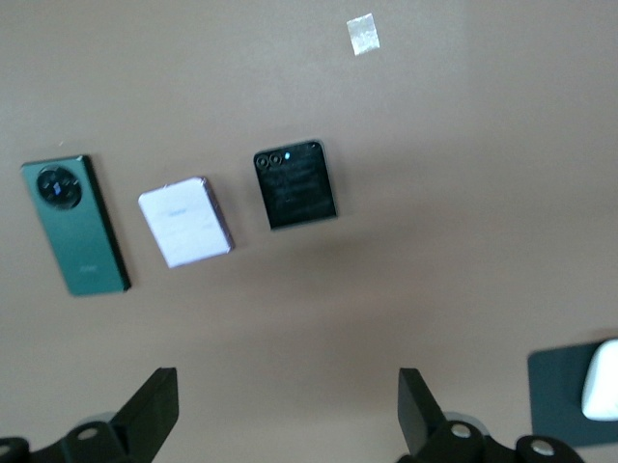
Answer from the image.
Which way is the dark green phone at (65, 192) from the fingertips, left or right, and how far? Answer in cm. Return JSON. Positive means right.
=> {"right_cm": -25.2}
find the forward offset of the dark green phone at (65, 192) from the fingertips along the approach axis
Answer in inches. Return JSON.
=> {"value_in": 9.4}
